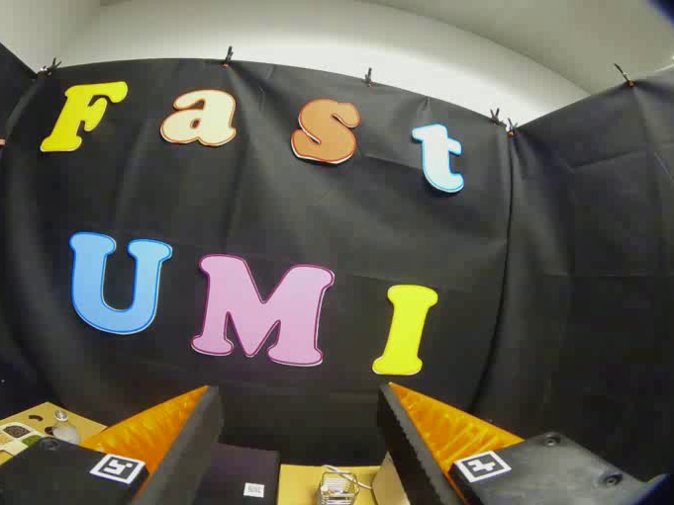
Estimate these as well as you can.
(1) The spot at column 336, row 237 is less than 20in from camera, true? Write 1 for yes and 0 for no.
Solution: 0
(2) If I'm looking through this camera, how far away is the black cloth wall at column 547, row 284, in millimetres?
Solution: 863mm.
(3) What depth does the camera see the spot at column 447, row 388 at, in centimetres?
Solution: 87.4cm.
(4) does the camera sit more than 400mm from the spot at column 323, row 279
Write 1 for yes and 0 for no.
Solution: 1
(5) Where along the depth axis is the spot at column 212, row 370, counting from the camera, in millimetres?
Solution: 755mm.
